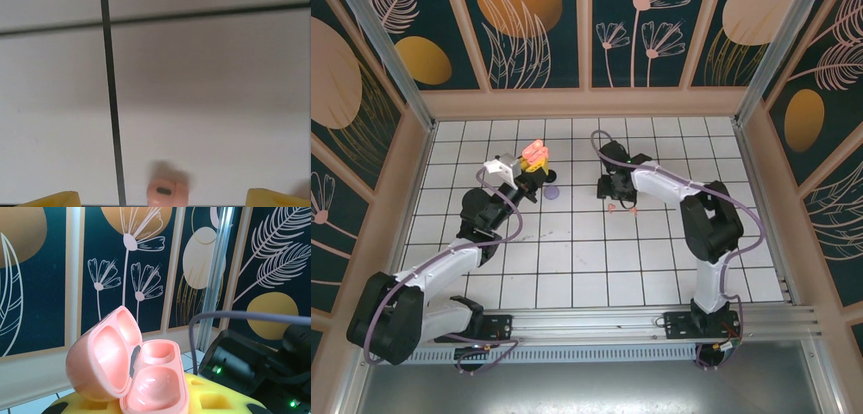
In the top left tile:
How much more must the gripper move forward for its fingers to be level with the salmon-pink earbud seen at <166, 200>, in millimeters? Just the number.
28
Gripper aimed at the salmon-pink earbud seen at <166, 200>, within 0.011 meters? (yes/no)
No.
